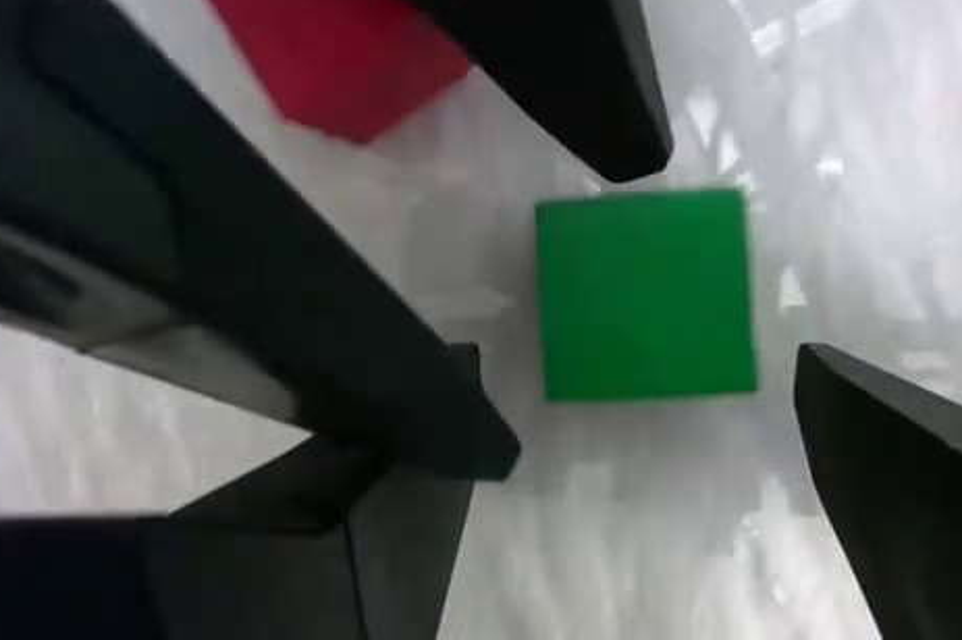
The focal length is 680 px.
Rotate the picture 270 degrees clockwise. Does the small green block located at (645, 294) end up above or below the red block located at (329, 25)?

Above

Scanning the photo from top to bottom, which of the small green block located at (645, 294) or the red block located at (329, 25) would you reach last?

The small green block

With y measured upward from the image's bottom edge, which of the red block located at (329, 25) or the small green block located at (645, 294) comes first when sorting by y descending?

The red block

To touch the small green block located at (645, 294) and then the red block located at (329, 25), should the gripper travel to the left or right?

Left

